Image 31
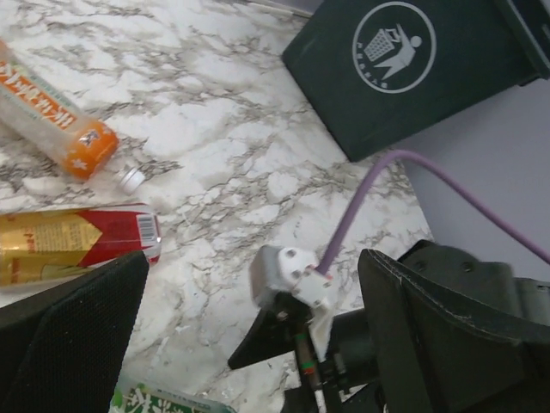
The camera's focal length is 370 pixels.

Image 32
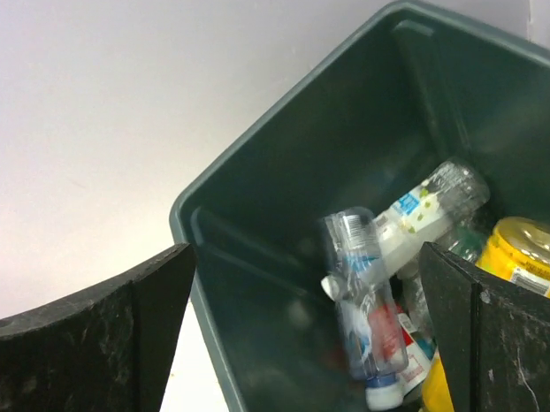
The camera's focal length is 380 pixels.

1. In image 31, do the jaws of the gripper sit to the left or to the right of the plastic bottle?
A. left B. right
B. right
